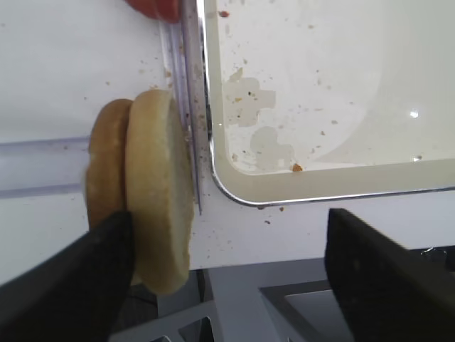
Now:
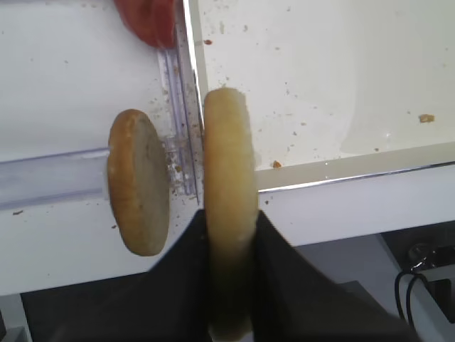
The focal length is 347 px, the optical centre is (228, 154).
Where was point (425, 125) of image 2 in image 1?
out of view
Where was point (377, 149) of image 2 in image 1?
[420, 156]
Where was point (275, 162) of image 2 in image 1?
[295, 165]
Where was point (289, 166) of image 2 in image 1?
[311, 170]
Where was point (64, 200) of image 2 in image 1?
[46, 195]
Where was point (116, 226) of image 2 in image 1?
hidden
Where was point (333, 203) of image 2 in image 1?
[360, 214]
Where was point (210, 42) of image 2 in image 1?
[227, 14]
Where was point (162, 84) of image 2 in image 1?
[164, 64]
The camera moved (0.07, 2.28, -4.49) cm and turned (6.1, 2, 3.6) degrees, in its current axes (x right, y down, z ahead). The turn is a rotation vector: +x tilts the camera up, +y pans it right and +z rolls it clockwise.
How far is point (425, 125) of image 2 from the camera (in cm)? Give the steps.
Match in image 1: out of view, so can't triangulate
Depth by eye ≈ 28.4 cm
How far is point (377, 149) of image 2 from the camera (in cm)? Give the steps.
Match in image 1: (420, 156)
Lens distortion: small
With the camera's turn undone = (420, 156) rotated by (-6.1, -2, -3.6) degrees = (406, 181)
Shift in y = 181 − 149 = 32 px
Pixels from centre = 181 − 154 = 27 px
Depth = (focal length × move down − pixels from centre × move ahead) ÷ shift = (347 × 2.28 − 27 × (-4.49)) ÷ 32 = (791.16 − (-121.23)) ÷ 32 = 912.39 ÷ 32 = 28.5 cm
